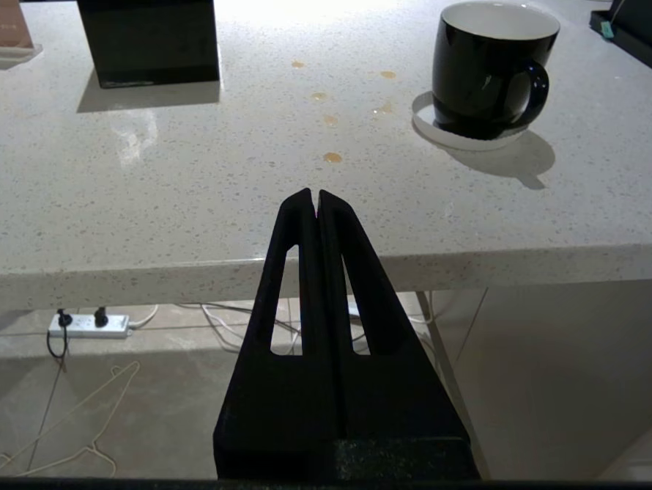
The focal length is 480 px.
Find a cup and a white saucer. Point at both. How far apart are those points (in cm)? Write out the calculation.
Cup: pixel (496, 37), depth: about 37.8 cm
White saucer: pixel (447, 139), depth: about 42.5 cm
Gap in the image plane: about 7.6 cm
Depth gap = 42.5 - 37.8 = 4.7 cm
Straight-line distance = sqrt(gap in the image plane^2 + depth gap^2) = sqrt(7.6^2 + 4.7^2) = 8.9 cm
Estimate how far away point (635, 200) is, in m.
0.36
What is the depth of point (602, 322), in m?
0.61
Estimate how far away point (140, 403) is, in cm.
118.9
